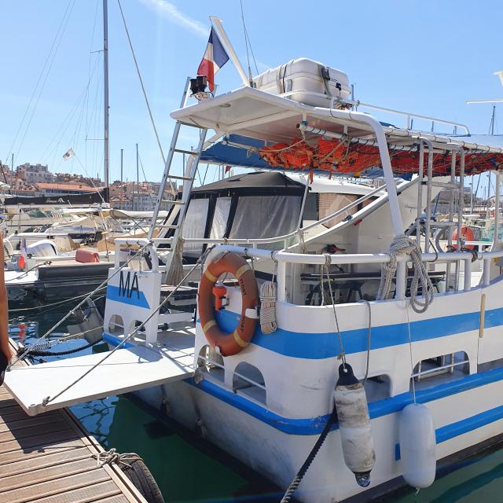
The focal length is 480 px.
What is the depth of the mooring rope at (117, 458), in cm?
379.1
